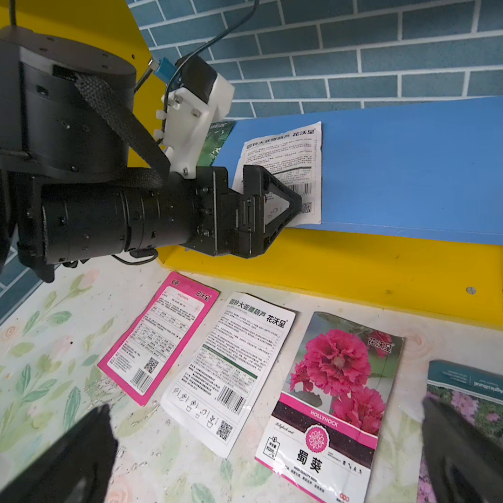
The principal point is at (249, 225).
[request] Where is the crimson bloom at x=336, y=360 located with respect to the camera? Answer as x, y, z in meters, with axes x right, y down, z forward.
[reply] (0.093, 0.138, 0.373)
